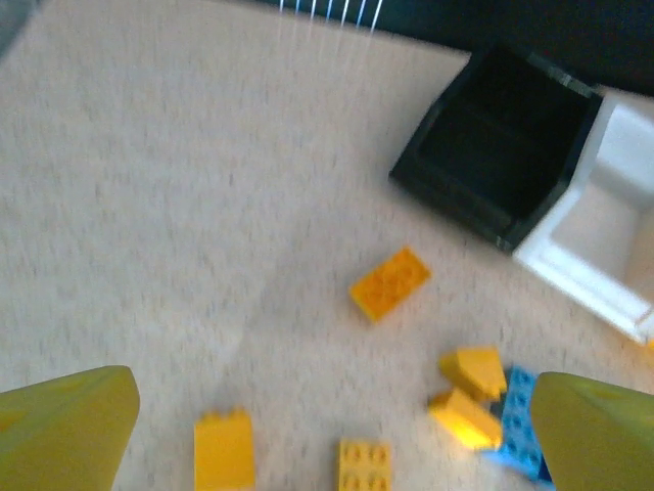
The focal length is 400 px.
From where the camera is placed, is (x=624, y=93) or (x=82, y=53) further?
(x=624, y=93)

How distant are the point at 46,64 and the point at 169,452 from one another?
351 mm

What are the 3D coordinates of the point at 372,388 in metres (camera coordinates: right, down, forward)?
(0.032, 0.101, 0.281)

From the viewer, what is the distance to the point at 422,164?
1.067 feet

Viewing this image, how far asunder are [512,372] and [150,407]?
0.25 metres

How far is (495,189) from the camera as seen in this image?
1.248 ft

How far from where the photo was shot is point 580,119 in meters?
0.36

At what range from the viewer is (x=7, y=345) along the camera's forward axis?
0.821 ft

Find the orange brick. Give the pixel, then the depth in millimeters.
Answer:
[388, 283], 300 millimeters

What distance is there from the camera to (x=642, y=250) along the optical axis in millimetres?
369

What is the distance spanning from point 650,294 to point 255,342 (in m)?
0.32

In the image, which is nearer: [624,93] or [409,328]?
[409,328]

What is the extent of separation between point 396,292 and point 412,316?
29 mm

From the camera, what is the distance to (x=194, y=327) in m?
0.28

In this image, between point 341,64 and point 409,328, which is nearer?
point 409,328

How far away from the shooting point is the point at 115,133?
13.31 inches

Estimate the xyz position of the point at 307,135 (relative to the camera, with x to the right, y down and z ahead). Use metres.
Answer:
(-0.019, -0.103, 0.377)

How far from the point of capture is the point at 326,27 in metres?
0.46
